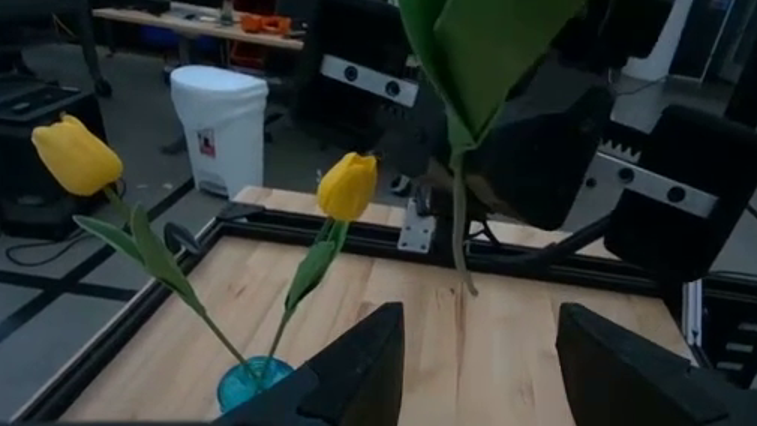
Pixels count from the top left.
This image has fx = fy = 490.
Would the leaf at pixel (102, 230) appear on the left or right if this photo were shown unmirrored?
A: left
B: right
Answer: A
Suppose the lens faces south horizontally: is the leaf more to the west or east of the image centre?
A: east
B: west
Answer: A
